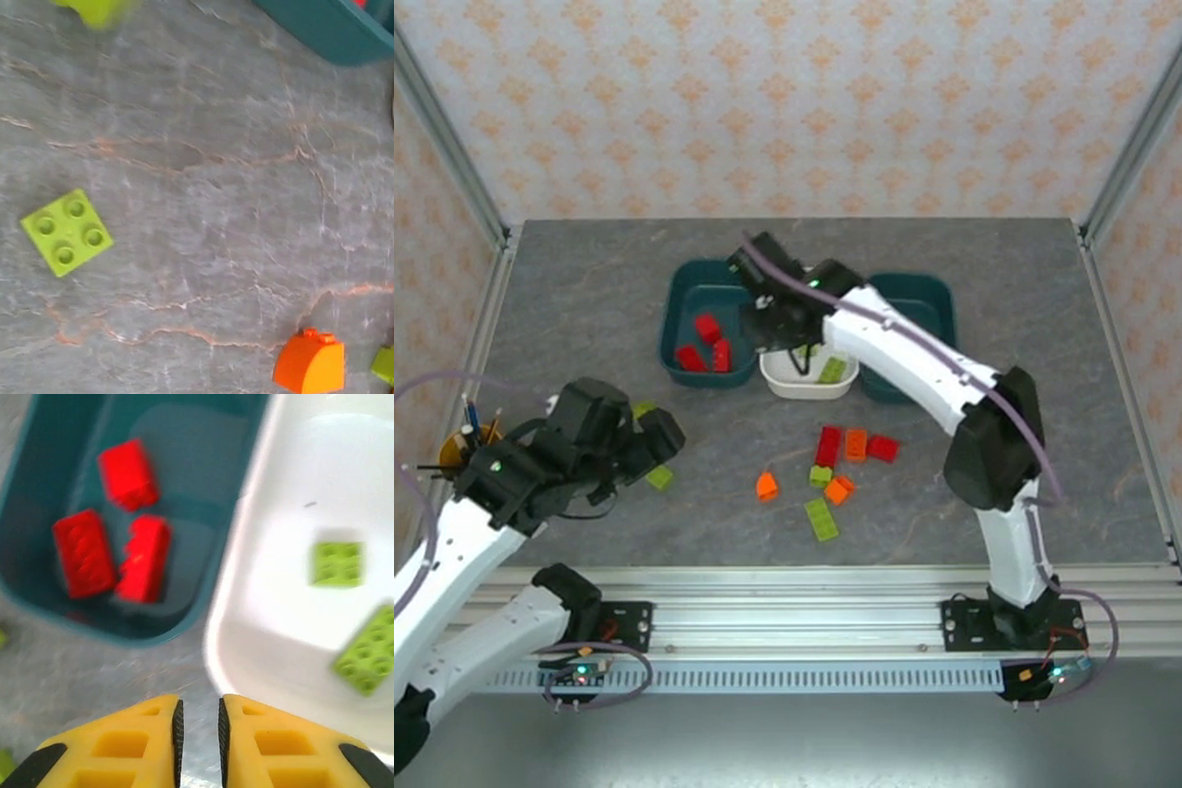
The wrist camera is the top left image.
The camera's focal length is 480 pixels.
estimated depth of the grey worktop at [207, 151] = 0.277 m
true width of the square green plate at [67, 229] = 0.032 m
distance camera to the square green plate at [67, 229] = 0.226 m
